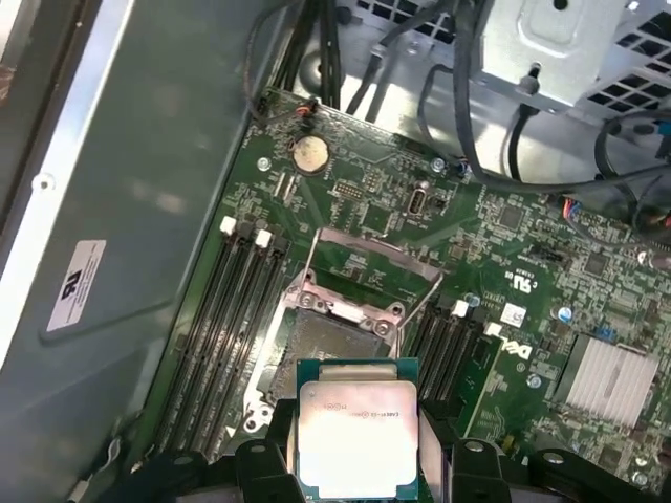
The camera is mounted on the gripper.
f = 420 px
Estimate the distance from the camera to the cpu seen at (359, 434). [m]
0.150 m
Can you see whether the open socket seen at (330, 340) or point (491, 64) is farther from the camera?
The open socket seen at (330, 340)
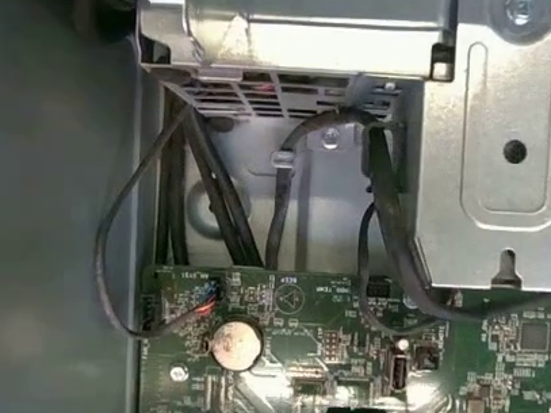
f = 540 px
Estimate the distance from the camera to the coin battery seen at (236, 344). [m]
0.218 m
Can you see whether point (312, 245) or point (534, 84) is farther from the camera?
Point (312, 245)
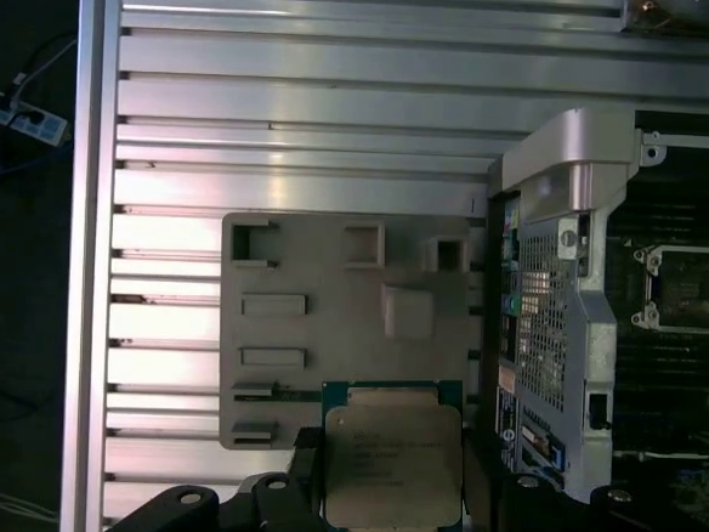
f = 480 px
Estimate the distance from the camera to the flat square cpu seen at (393, 474). [m]
0.149 m
Can you see whether point (352, 426) or point (228, 252) is farther from the camera?
Point (228, 252)
